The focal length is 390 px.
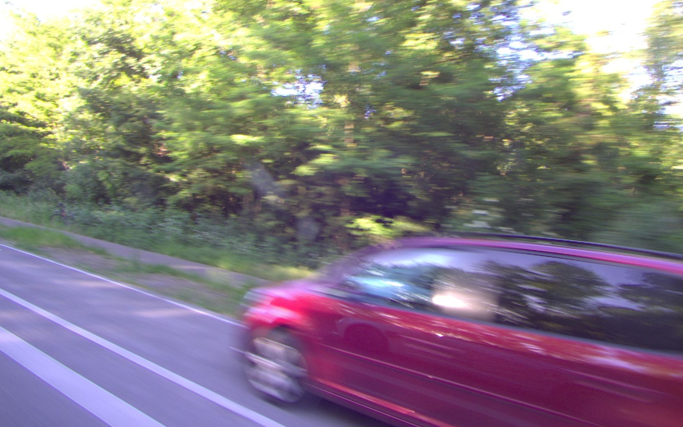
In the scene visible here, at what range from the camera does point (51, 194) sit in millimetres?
24150

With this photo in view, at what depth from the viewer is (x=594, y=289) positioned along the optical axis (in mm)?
2314

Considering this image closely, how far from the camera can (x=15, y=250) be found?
1016cm

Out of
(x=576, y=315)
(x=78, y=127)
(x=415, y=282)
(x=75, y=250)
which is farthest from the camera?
(x=78, y=127)

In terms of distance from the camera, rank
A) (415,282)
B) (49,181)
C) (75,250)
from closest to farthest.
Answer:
(415,282) < (75,250) < (49,181)

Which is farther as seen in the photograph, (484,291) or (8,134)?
(8,134)

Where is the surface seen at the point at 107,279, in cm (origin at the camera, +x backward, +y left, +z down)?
(-809, 474, 129)

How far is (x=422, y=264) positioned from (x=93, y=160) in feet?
67.4

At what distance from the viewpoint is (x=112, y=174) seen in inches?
754

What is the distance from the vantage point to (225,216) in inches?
712

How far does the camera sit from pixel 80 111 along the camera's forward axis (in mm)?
19038

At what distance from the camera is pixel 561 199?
13.5m

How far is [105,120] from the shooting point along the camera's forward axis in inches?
772

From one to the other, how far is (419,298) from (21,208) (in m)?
24.8

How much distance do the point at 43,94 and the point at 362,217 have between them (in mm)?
22498

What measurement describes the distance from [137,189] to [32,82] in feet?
35.9

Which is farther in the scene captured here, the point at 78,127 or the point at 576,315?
the point at 78,127

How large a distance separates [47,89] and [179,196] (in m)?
13.2

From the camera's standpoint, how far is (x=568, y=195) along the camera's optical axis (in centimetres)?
1349

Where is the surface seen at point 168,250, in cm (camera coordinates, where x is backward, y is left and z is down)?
(-1363, 595, 123)

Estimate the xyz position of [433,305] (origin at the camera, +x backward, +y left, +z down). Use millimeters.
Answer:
(-4145, -996, 955)

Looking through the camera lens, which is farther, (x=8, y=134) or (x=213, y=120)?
(x=8, y=134)

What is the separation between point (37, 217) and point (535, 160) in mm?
21661
